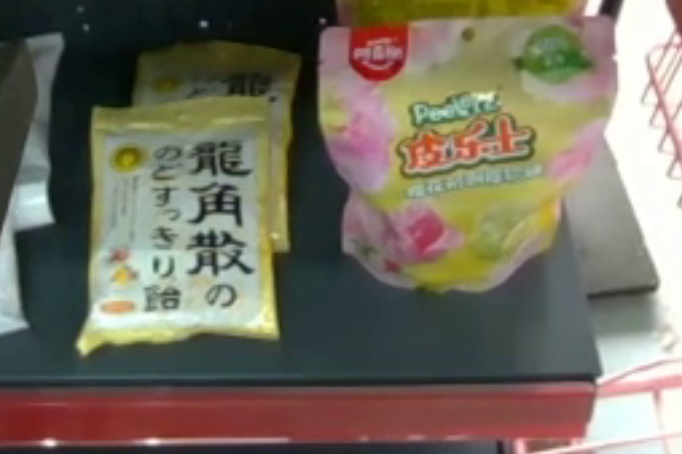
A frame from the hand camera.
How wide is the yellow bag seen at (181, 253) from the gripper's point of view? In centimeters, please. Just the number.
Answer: 12.2
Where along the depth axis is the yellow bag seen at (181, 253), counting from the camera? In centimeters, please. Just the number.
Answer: 62.4
